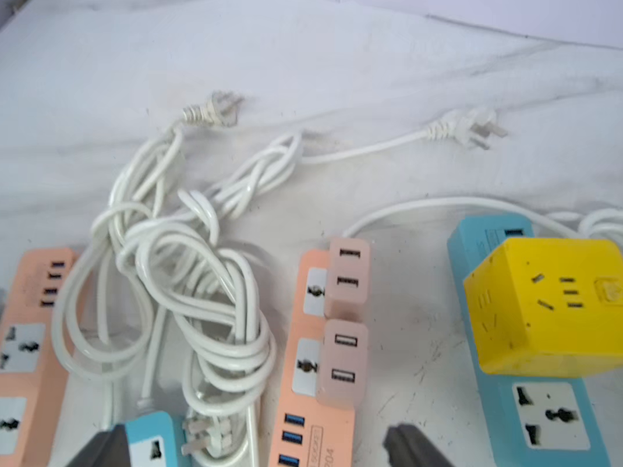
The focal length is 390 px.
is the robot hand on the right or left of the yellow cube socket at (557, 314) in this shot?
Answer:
left
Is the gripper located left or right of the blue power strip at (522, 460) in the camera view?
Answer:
left
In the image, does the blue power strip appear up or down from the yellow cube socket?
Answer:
down
